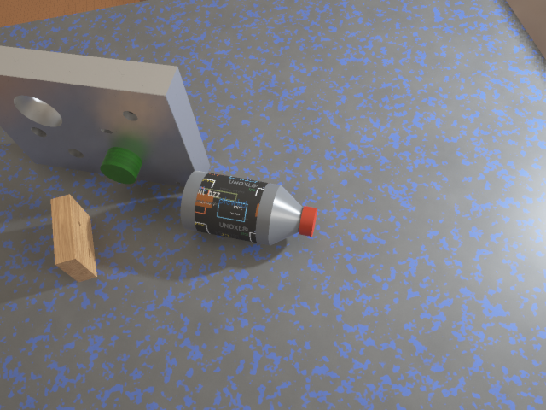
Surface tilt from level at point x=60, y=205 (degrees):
0 deg
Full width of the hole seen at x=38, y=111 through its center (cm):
4.8 centimeters
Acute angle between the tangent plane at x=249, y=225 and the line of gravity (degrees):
35 deg
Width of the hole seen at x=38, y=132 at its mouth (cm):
1.7 centimeters
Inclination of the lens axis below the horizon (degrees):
61 deg
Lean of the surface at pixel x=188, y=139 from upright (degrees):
0 deg
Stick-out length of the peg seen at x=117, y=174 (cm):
2.2 centimeters
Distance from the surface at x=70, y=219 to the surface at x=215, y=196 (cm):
15.1 centimeters
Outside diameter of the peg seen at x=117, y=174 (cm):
3.9 centimeters
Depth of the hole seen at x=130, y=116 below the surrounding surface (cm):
0.7 centimeters
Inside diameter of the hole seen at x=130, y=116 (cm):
1.4 centimeters
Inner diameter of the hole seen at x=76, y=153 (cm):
1.8 centimeters
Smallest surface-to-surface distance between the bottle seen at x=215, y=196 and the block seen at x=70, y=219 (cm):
10.5 centimeters
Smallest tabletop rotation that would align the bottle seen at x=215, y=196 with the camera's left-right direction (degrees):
13 deg
